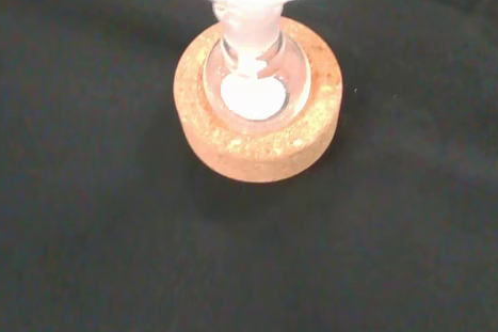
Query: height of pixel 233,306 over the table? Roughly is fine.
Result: 0 cm.
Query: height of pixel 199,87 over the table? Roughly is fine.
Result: 3 cm.
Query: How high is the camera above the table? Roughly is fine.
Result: 29 cm.
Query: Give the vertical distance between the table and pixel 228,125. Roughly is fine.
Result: 3 cm.
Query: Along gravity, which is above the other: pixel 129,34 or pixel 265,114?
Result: Pixel 265,114.
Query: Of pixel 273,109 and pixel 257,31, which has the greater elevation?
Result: Pixel 257,31.
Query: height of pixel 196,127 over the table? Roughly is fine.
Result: 3 cm.
